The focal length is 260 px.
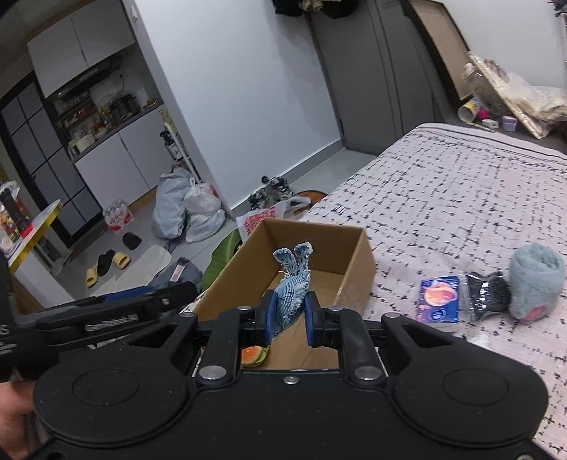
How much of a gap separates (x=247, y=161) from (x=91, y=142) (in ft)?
5.350

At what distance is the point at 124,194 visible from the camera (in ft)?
6.788

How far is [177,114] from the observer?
45.41 inches

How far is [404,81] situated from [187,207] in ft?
4.374

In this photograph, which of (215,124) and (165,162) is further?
(165,162)

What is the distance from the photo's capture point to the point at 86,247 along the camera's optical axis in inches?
79.47

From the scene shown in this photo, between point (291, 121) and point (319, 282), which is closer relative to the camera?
point (319, 282)

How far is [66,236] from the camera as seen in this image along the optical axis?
2.145 metres

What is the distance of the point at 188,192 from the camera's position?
1.340 m

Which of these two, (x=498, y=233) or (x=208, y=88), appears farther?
(x=208, y=88)

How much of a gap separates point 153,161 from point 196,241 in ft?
4.100

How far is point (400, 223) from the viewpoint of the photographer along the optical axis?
414 millimetres

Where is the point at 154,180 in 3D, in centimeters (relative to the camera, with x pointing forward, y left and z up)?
(221.4, 127.8, 49.8)

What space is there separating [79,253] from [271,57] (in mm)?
2423

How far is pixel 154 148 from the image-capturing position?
2.095 meters

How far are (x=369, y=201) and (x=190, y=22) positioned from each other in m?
1.211

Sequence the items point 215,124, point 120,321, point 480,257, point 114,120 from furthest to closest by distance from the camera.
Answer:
point 114,120 → point 215,124 → point 480,257 → point 120,321

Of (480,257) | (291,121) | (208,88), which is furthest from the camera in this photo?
(291,121)

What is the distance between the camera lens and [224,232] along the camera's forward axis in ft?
4.596

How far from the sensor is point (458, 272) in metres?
0.300

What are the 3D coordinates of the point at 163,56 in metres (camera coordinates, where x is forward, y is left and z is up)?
(0.913, 0.588, 0.814)

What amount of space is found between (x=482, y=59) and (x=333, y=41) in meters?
0.860

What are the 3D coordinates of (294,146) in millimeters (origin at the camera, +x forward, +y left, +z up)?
(1546, -20, 525)
